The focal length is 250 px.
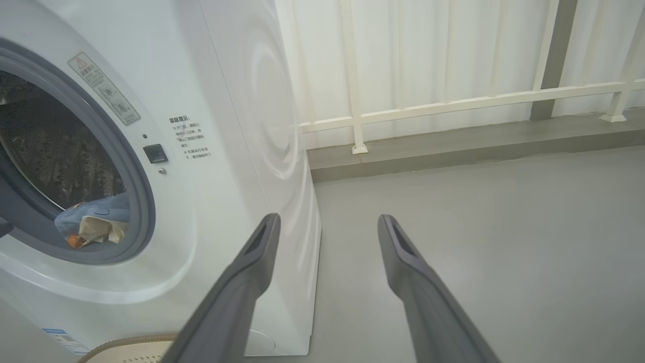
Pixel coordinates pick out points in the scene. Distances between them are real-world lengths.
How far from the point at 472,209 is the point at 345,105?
733mm

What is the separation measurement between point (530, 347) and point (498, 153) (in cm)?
85.0

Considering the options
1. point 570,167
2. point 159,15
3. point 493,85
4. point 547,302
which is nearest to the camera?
point 159,15

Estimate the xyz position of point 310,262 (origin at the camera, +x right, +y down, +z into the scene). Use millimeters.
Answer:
(-28, 154, 623)

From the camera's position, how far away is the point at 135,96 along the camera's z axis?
9.55 inches

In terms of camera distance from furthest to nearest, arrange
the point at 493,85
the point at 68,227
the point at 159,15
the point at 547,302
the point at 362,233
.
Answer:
the point at 493,85 → the point at 362,233 → the point at 547,302 → the point at 68,227 → the point at 159,15

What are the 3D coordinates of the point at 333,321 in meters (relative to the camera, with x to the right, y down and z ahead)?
(0.027, 0.281, 0.576)

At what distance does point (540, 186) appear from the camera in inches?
33.66

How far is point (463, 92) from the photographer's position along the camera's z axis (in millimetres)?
1117

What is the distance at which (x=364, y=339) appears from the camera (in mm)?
530

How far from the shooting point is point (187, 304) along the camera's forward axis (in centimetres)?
41.8

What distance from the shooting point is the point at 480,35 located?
997 millimetres

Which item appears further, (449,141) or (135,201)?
(449,141)

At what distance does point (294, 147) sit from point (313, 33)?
768 millimetres

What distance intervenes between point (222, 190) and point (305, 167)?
16.65 inches

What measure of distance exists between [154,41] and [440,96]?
1224mm

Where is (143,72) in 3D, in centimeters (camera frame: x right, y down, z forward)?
(-17.0, -12.3, 22.9)

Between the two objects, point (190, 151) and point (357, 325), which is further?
point (357, 325)

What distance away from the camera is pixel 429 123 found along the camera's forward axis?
1.27 meters

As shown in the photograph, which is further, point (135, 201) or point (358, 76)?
point (358, 76)

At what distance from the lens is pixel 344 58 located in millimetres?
1093

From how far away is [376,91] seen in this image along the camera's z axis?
1.16m

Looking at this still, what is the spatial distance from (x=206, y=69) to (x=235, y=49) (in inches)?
3.68
